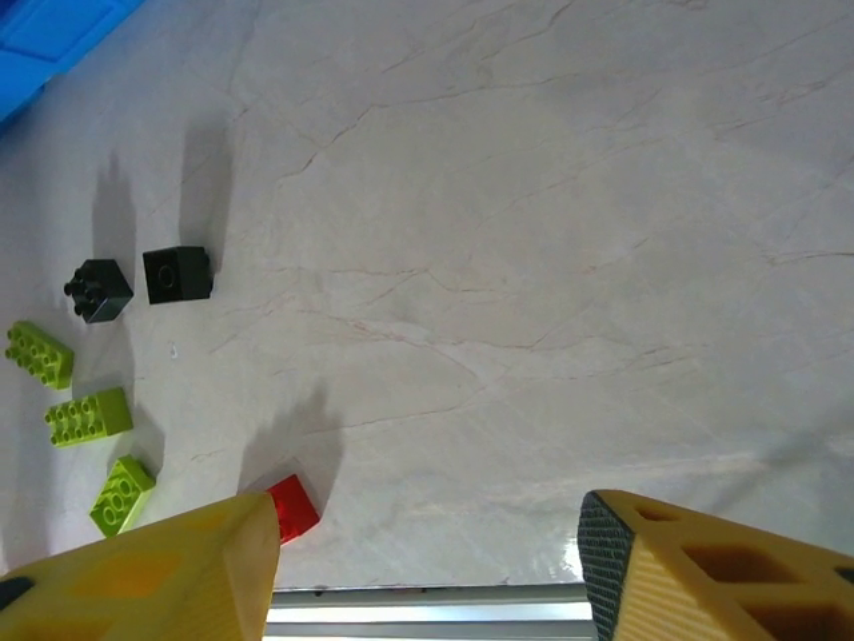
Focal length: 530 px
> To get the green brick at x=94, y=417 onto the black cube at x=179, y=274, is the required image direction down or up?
Up
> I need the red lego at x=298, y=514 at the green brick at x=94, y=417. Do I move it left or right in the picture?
Left
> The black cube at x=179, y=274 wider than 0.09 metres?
No
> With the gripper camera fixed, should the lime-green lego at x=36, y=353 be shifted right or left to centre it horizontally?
Right
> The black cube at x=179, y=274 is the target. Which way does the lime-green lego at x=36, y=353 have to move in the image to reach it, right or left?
Right
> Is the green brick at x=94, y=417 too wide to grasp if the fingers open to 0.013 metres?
Yes
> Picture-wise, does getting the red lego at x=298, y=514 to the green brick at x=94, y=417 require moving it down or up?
Up
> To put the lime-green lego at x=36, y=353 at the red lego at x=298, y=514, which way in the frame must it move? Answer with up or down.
Down
